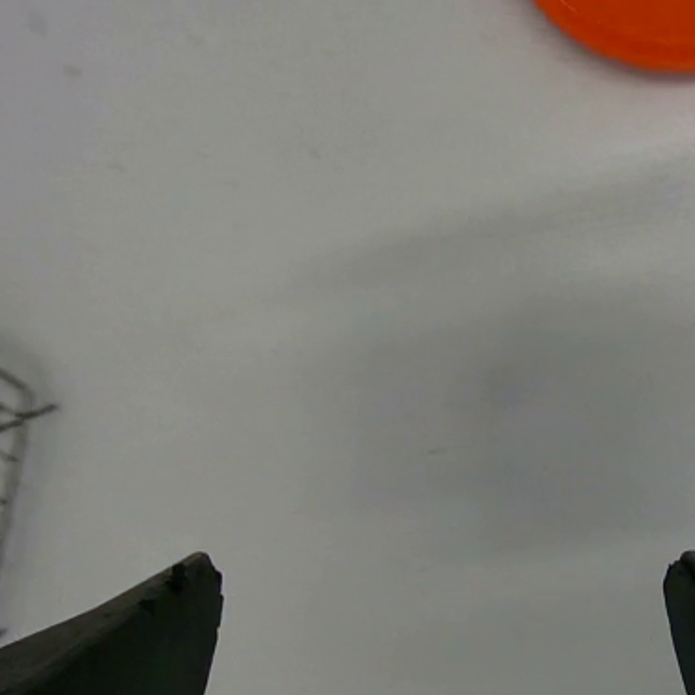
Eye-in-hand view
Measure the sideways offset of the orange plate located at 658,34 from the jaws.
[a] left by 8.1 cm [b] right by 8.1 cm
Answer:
[b]
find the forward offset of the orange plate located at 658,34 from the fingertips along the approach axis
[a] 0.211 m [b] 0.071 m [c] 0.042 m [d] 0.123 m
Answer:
[a]
